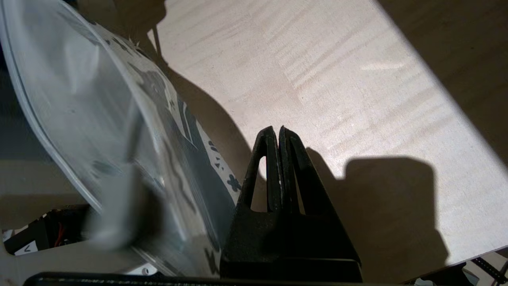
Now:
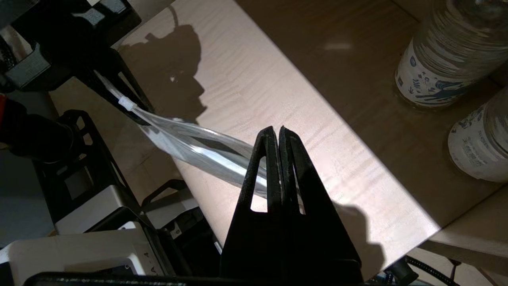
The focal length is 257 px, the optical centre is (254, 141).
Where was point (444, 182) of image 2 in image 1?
out of view
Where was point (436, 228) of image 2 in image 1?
out of view
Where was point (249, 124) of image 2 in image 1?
[238, 28]
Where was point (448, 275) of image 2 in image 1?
[499, 268]
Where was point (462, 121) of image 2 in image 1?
out of view
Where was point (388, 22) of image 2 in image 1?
out of view
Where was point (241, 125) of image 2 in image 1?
[228, 30]
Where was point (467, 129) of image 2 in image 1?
out of view
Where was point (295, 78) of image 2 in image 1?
out of view
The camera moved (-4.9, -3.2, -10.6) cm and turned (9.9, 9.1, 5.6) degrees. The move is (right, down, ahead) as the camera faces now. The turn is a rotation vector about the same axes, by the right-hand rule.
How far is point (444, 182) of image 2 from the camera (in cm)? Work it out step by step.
Same point in image 1: out of view, so can't triangulate
Depth by eye ≈ 26.1 cm
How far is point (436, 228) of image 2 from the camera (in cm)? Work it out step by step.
Same point in image 1: out of view, so can't triangulate
Depth by eye ≈ 25.1 cm
